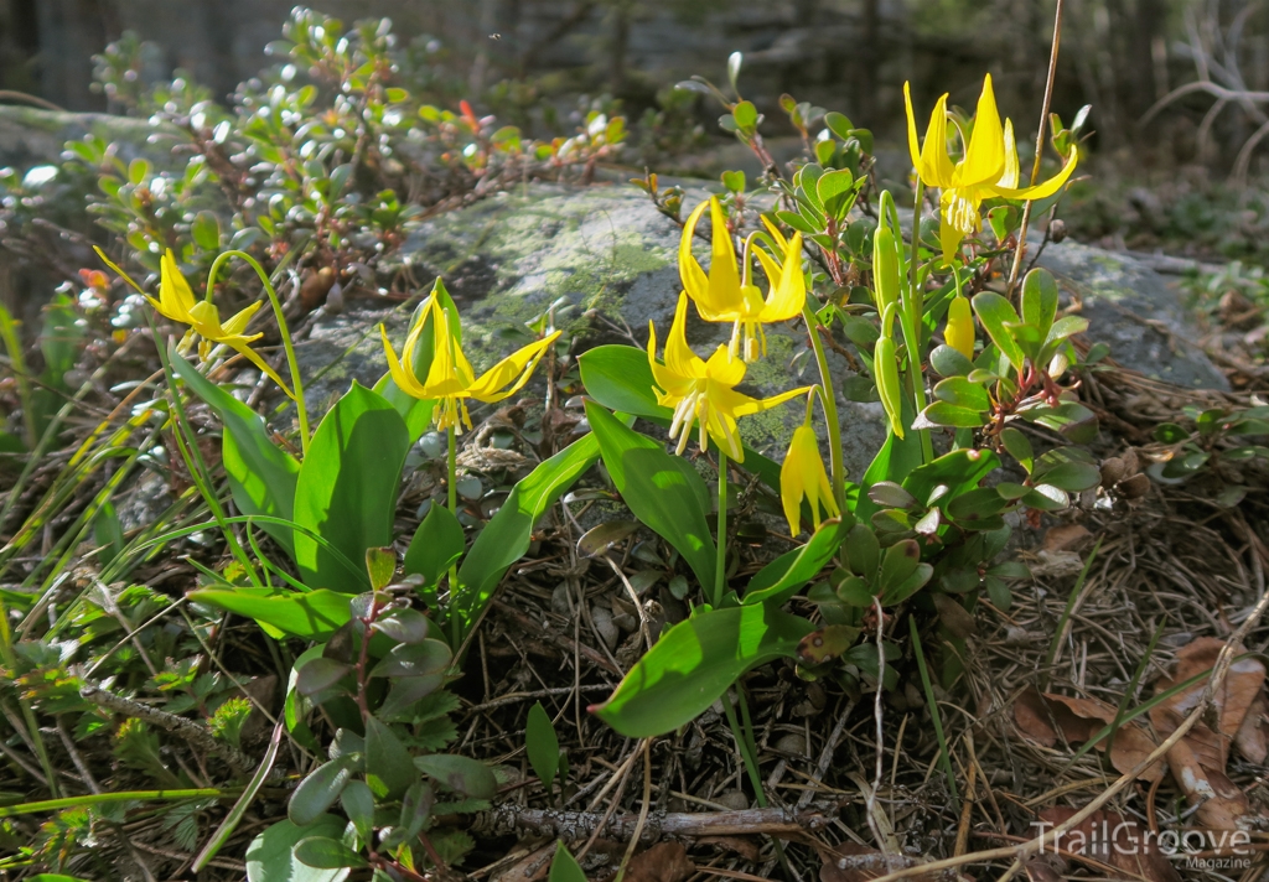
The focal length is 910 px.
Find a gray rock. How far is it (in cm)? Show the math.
Position in the image: (643, 286)
Edges: (320, 323), (1208, 362)
Size in pixels = sqrt((1208 - 320)^2 + (362 - 323)^2) = 889 px
Physical size: about 66.1 cm
Depth = focal length * physical size / size in pixels = 910 * 66.1 / 889 = 67.7 cm
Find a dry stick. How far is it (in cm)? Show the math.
Position in the image: (652, 824)
Edges: (472, 826), (833, 819)
Size in pixels = sqrt((833 - 472)^2 + (826 - 819)^2) = 361 px
Physical size: about 15.7 cm
Depth = focal length * physical size / size in pixels = 910 * 15.7 / 361 = 39.6 cm
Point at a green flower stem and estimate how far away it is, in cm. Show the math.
Position in the image: (913, 322)
Edges: (916, 180), (921, 460)
Size in pixels = sqrt((921 - 916)^2 + (460 - 180)^2) = 280 px
Physical size: about 12.8 cm
Depth = focal length * physical size / size in pixels = 910 * 12.8 / 280 = 41.6 cm
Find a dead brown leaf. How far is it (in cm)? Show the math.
Position in the image: (1082, 727)
Edges: (1014, 702), (1161, 766)
Size in pixels = sqrt((1161 - 1014)^2 + (766 - 702)^2) = 160 px
Physical size: about 8.1 cm
Depth = focal length * physical size / size in pixels = 910 * 8.1 / 160 = 46.1 cm
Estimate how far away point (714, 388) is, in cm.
34.6
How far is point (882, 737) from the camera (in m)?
0.440
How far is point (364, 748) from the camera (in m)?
0.368
